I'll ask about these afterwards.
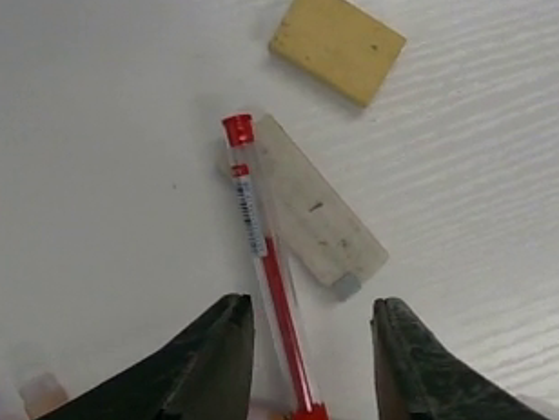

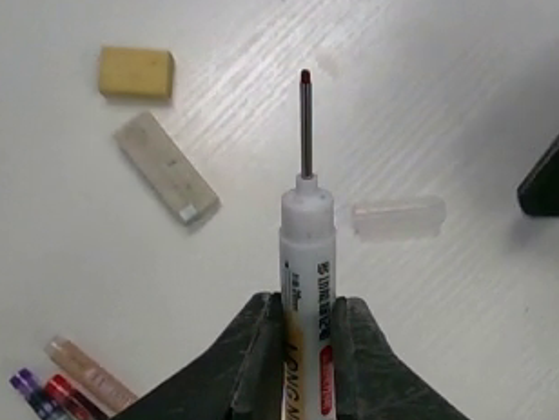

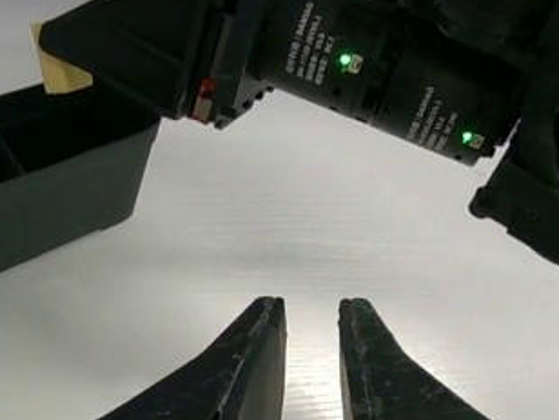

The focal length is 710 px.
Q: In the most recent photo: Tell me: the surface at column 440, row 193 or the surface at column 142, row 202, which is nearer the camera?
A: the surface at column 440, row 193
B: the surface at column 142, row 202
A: B
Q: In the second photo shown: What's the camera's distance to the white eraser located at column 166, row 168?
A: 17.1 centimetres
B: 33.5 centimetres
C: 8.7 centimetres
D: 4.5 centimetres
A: B
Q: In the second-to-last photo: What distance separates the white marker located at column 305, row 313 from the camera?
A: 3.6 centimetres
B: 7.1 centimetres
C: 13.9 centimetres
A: C
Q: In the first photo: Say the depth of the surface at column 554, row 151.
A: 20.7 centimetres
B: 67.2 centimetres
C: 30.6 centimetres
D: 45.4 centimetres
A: A
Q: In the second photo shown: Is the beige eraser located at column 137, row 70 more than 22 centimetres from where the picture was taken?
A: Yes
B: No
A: A
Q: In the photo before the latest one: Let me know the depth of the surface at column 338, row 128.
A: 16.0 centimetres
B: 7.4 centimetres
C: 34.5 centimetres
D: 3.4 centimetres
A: C
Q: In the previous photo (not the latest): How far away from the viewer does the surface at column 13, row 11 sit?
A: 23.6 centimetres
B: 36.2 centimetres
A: B
